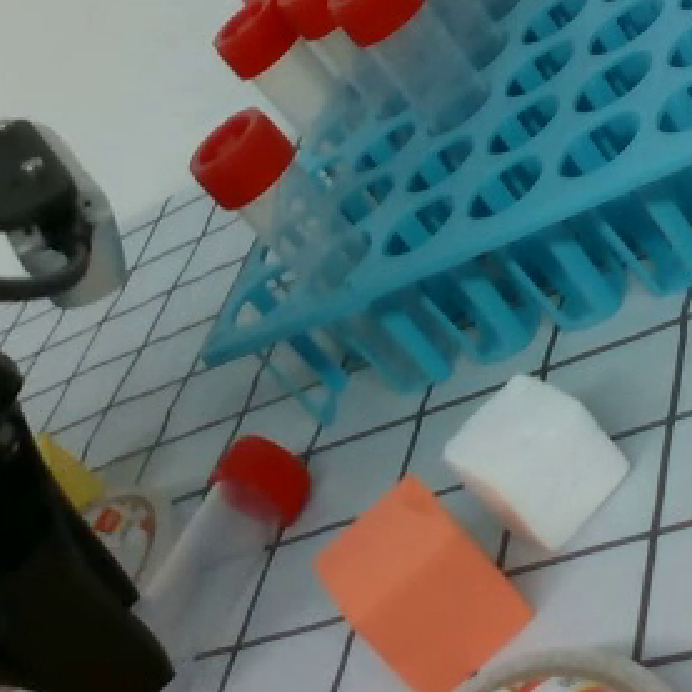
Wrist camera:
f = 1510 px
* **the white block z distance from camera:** 0.397 m
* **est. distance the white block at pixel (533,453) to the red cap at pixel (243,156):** 0.130 m
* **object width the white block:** 0.041 m
